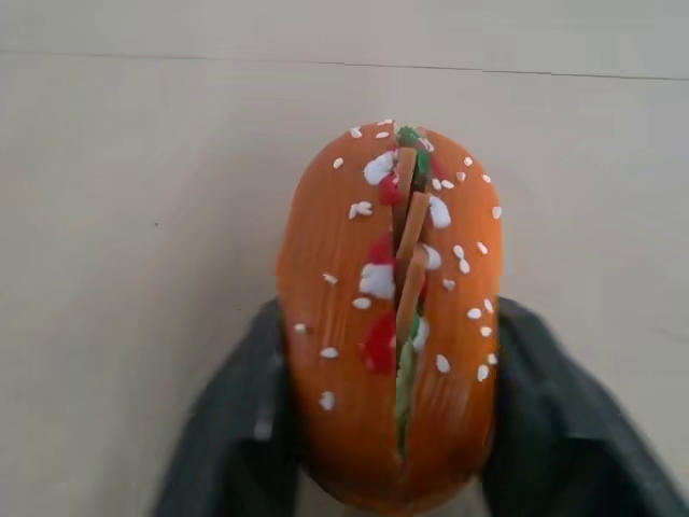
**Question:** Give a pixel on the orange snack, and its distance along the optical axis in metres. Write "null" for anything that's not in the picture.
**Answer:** 390,312, 0.065 m

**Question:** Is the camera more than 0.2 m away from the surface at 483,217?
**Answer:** no

